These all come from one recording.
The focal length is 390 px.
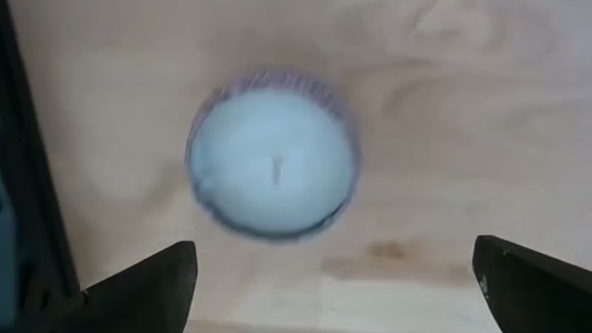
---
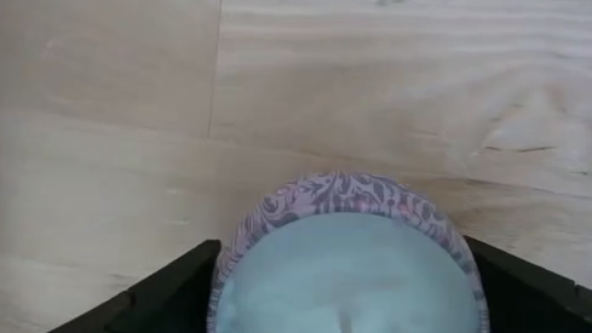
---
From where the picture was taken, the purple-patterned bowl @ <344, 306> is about 70 mm away.
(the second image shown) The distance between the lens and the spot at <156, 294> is 72 mm.
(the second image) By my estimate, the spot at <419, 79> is 101 mm from the camera.
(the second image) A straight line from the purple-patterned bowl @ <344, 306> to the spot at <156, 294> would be 35 mm long.
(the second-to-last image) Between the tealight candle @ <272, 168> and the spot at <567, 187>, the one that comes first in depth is the tealight candle @ <272, 168>.
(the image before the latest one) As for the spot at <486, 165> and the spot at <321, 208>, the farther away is the spot at <486, 165>.
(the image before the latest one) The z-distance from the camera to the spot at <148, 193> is 186 mm.
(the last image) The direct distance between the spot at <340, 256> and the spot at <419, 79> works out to 56 mm.
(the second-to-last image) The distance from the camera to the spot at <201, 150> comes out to 139 mm.
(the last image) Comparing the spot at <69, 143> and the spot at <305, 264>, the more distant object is the spot at <69, 143>.
